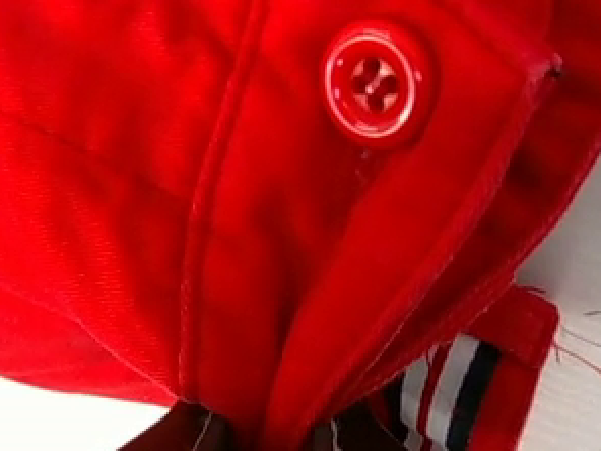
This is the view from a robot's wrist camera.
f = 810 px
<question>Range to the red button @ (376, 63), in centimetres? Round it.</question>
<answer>The distance between the lens and the red button @ (376, 63) is 12 centimetres.</answer>
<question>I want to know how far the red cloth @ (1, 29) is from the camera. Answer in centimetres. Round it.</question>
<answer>The distance between the lens and the red cloth @ (1, 29) is 13 centimetres.</answer>
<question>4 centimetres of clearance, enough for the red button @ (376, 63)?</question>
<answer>Yes.</answer>
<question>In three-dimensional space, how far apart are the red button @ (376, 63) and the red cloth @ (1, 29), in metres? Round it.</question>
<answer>The actual distance between the red button @ (376, 63) and the red cloth @ (1, 29) is close to 0.06 metres.</answer>
